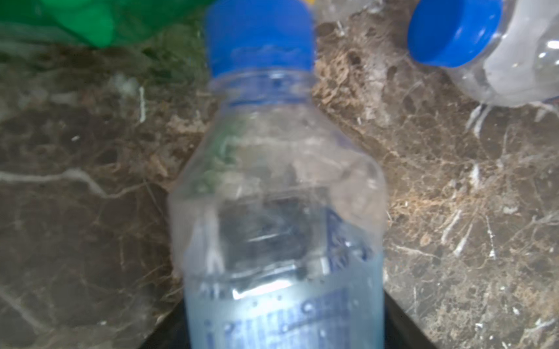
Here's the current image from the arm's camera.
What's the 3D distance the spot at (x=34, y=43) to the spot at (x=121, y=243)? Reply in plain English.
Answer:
A straight line from the spot at (x=34, y=43) to the spot at (x=121, y=243) would be 72 mm long.
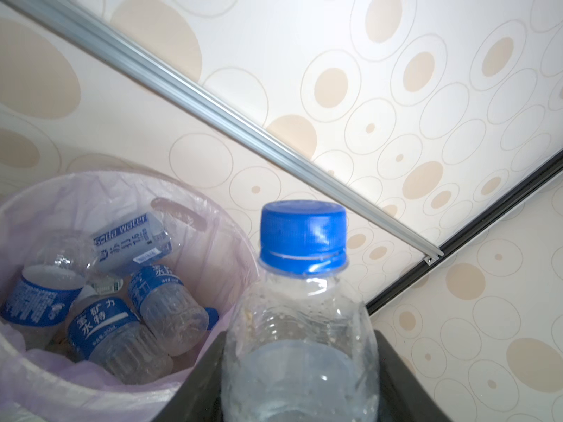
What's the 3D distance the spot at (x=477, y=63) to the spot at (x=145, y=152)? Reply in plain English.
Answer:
A straight line from the spot at (x=477, y=63) to the spot at (x=145, y=152) would be 590 mm long.
